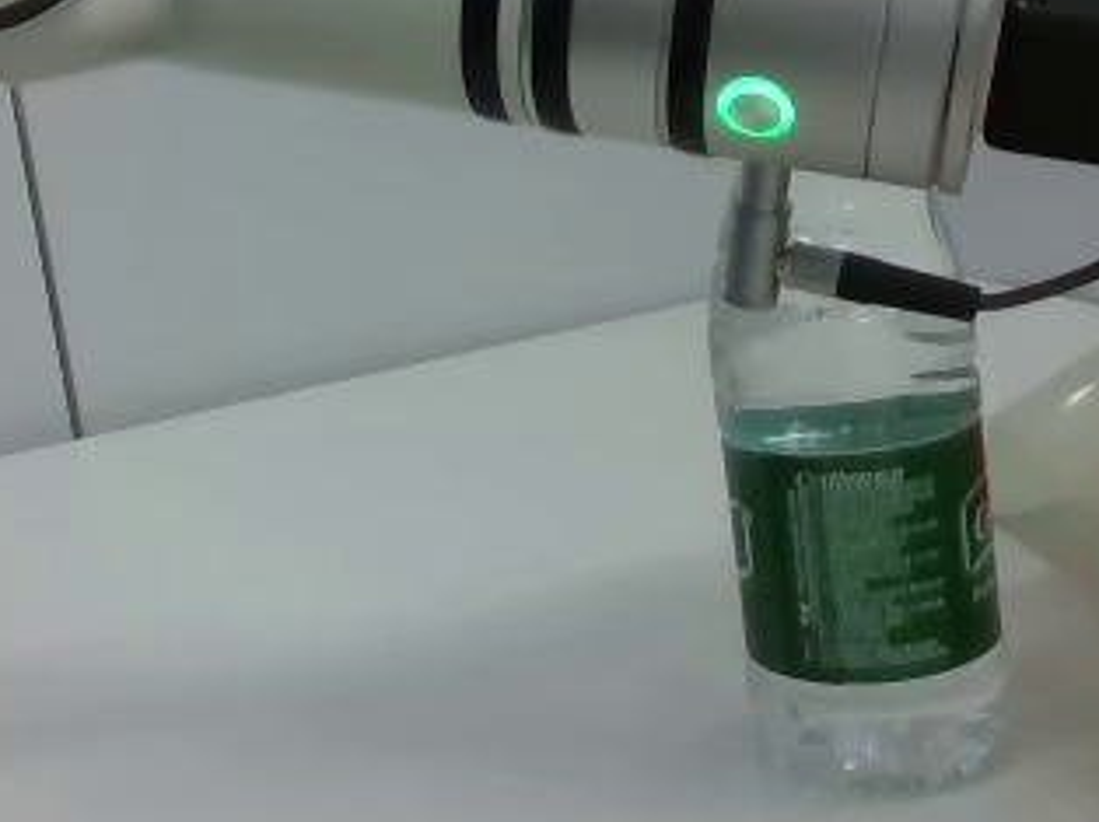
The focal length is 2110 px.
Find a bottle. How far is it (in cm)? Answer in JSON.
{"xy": [848, 404], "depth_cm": 46.3}
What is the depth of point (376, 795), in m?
0.519
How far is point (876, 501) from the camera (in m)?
0.463
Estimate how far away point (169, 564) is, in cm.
72.0
